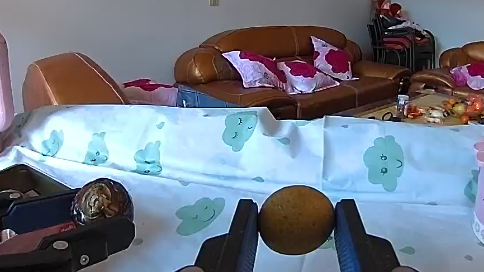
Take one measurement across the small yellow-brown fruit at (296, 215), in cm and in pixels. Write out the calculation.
Real size ≈ 2.5 cm
Edges: (296, 185), (296, 254)
Apparent size = 254 - 185 = 69 px
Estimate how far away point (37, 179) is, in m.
0.303
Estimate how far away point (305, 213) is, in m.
0.113
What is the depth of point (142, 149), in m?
0.413
